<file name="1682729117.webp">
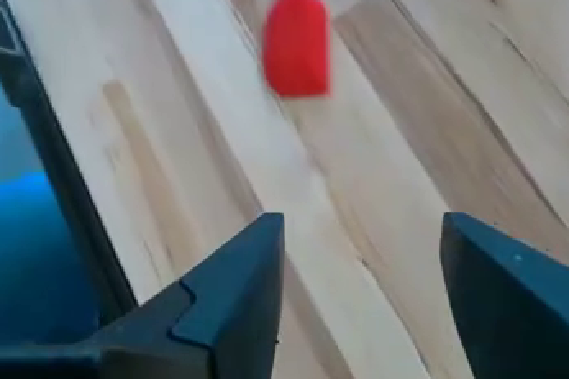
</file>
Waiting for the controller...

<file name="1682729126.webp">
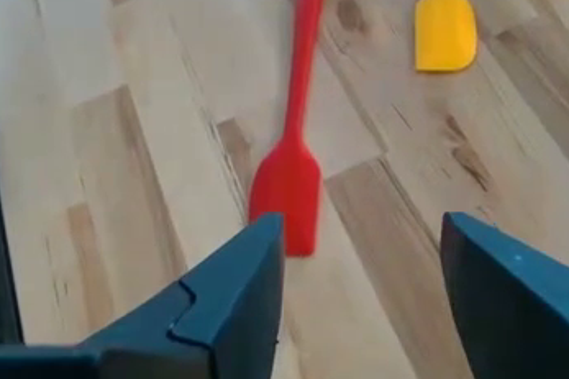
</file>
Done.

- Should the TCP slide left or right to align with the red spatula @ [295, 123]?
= left
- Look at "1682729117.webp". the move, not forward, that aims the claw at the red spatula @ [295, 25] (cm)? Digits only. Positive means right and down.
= -2.5, -1.0
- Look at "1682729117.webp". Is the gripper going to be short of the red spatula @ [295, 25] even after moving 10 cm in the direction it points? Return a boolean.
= true
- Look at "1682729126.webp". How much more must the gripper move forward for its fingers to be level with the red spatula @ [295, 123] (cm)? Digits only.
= 21.0
